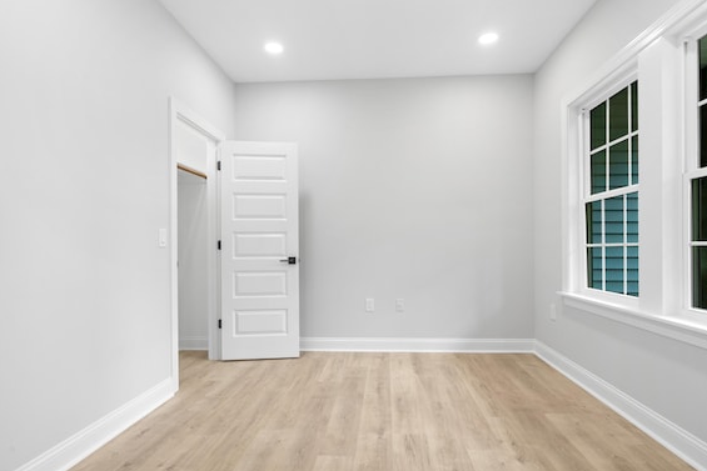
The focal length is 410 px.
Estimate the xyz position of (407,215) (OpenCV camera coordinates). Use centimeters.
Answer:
(55, -20, 415)

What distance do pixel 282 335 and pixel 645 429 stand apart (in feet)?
9.28

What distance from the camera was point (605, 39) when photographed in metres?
2.78

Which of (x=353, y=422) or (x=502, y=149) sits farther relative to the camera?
(x=502, y=149)

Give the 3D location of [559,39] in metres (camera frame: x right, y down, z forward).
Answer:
(1.72, -1.64, 3.42)

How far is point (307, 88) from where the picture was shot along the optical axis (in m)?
4.26

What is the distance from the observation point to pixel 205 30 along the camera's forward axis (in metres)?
3.30

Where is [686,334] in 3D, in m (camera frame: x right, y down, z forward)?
(1.61, 0.48, 1.93)

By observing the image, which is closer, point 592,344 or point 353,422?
point 353,422

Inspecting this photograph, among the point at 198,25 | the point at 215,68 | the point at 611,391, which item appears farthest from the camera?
the point at 215,68

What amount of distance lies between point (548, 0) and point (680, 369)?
2.51 metres

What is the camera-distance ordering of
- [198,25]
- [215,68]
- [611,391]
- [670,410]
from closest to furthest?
[670,410] < [611,391] < [198,25] < [215,68]

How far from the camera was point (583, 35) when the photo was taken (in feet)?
10.1

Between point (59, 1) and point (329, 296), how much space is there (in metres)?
3.00

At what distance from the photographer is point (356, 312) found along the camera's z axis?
416 centimetres

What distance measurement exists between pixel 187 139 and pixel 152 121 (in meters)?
1.40

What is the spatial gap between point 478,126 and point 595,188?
1359 millimetres

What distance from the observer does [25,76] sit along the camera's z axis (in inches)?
71.5

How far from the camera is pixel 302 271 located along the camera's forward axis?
13.9ft

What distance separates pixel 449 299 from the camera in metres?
4.09

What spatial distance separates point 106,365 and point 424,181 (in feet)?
10.0

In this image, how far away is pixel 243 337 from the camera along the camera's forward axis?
3.83m
